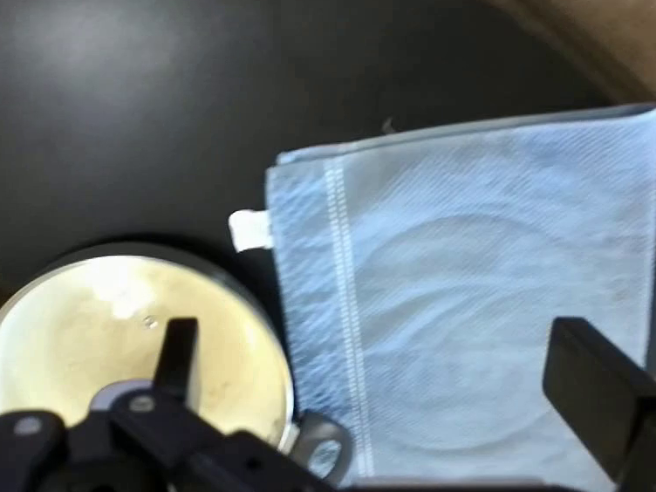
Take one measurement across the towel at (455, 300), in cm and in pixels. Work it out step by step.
Physical size ≈ 33.8 cm
Opposite edges: (282, 300), (651, 300)
Size in the image = 651 - 282 = 369 px
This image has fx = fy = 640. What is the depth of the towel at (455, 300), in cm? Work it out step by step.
Distance from the camera = focal length × physical size / size in the image = 640 × 33.8 / 369 = 58.6 cm
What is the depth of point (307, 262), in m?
0.571
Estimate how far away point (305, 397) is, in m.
0.623
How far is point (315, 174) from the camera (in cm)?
54.5
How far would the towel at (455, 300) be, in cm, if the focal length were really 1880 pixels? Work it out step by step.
Distance from the camera = focal length × physical size / size in the image = 1880 × 33.8 / 369 = 172.2 cm
